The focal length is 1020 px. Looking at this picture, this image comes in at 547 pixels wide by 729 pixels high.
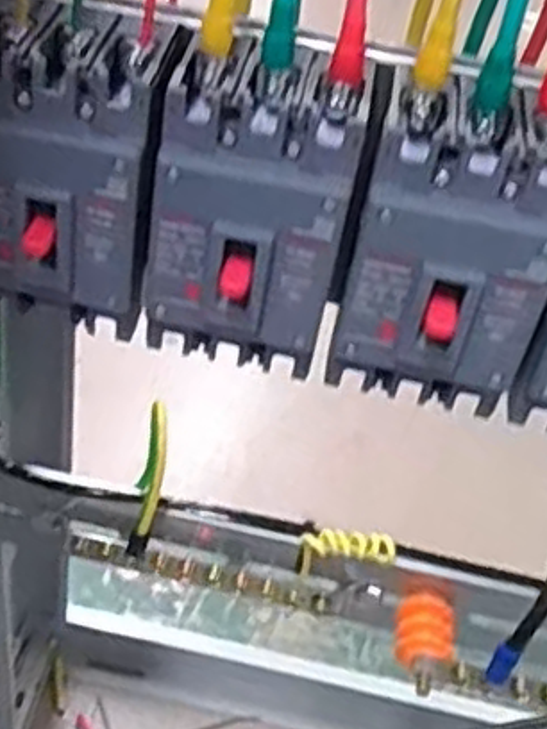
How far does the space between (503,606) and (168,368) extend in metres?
0.681

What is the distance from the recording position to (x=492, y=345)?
1.382 feet

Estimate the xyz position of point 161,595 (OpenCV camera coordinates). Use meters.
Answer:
(-0.122, 0.246, 1.102)

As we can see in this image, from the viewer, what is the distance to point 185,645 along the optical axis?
1028 mm

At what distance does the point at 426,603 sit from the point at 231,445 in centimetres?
63.5

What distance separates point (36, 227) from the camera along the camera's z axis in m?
0.406

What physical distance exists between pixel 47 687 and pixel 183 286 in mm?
690

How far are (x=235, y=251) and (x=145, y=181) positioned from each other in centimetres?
4.5

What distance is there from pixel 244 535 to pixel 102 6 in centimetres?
34.3

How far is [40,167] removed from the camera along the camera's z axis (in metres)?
0.392

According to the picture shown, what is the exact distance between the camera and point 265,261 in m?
0.405

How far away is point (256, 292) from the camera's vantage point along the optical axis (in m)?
0.415

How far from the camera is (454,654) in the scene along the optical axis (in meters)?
0.610

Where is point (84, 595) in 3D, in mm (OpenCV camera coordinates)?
(-201, 243, 1080)

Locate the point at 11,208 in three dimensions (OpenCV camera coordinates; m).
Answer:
(-0.107, -0.064, 0.408)

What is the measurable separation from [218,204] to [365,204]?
0.056 m

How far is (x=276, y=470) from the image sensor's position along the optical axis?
1273mm

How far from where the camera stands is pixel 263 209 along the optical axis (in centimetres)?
38.7

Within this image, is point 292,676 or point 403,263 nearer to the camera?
point 403,263
